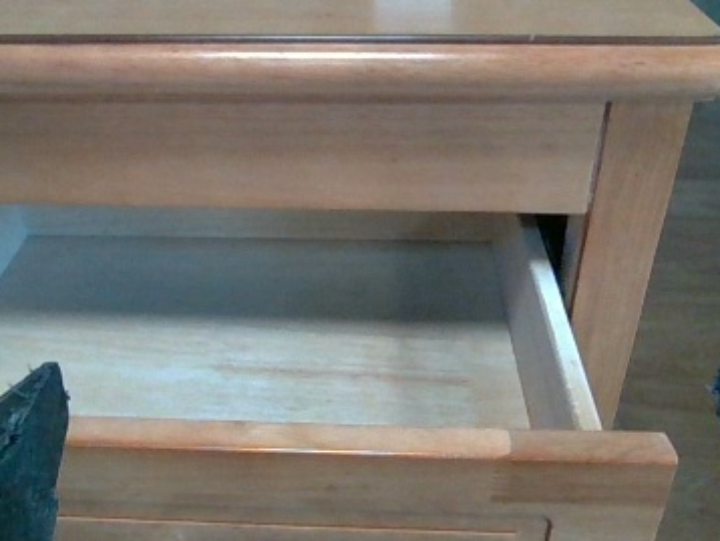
(1) What's the depth of the wide wooden drawer at (175, 443) in this frame?
Solution: The wide wooden drawer at (175, 443) sits about 28.4 cm away.
(2) what is distance of the spot at pixel (192, 198) to the camera
Solution: Close to 39.5 cm.
(3) does the camera sit more than 10 cm from the spot at pixel (159, 431)
Solution: Yes
(4) How far do you reckon the spot at pixel (85, 147) is from the wide wooden drawer at (175, 443)?
Solution: Best guess: 16.8 cm.
